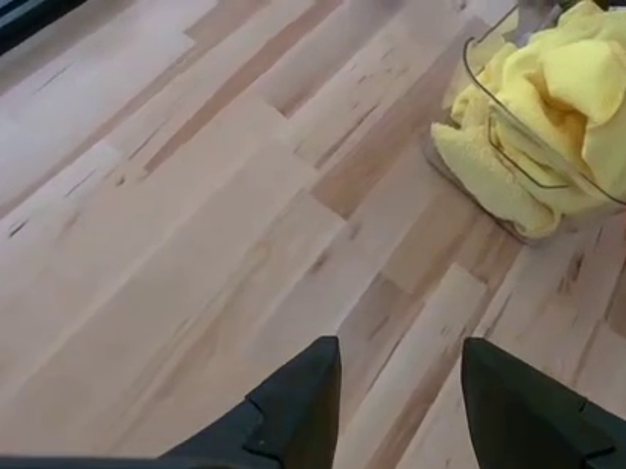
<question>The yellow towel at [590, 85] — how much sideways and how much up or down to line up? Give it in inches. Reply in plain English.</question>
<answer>Needs 5.9 inches right and 2.6 inches up to point at the yellow towel at [590, 85].</answer>
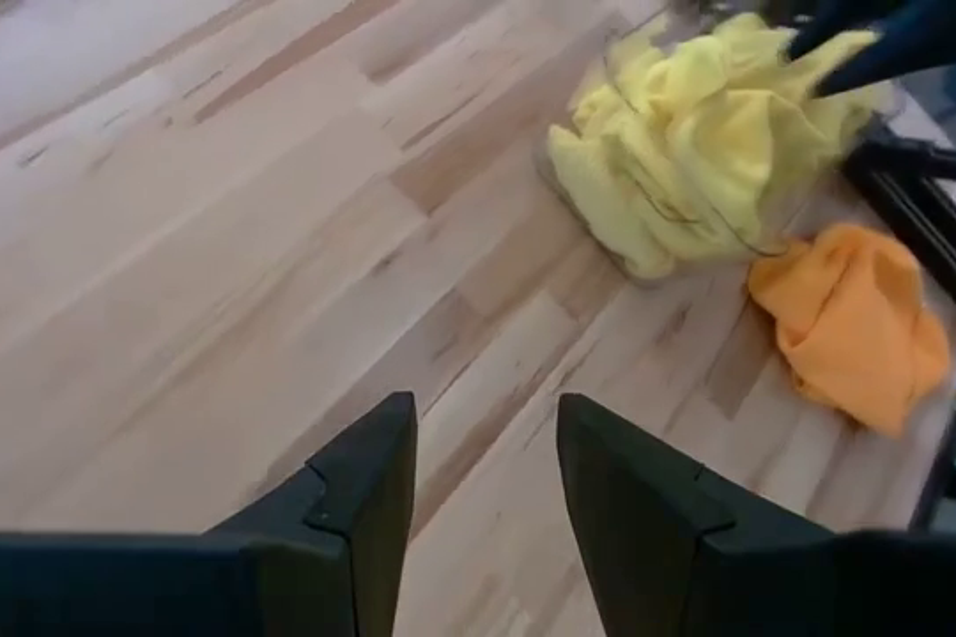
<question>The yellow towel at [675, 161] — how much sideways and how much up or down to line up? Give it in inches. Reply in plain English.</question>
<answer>Needs 5.5 inches right and 1.1 inches up to point at the yellow towel at [675, 161].</answer>
